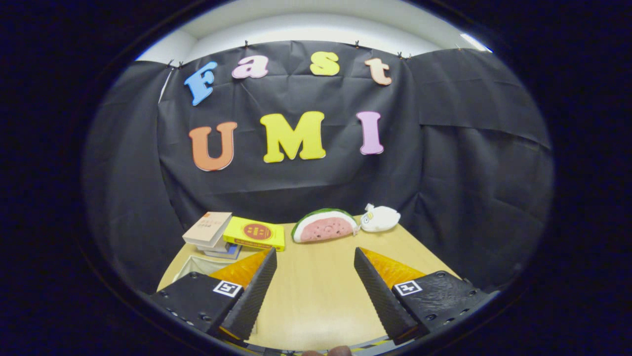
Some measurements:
**Question:** Of the surface at (x=296, y=93) and the surface at (x=389, y=202), which is a longer way from the camera?
**Answer:** The surface at (x=389, y=202)

**Question:** What's the distance from my viewpoint to the surface at (x=324, y=181)?
**Answer:** About 92.9cm

**Question:** From this vantage point, how far off is the surface at (x=376, y=111)?
**Answer:** About 89.4cm

**Question:** Any idea how far the surface at (x=296, y=93) is from the surface at (x=261, y=140)?
**Answer:** About 37.6cm

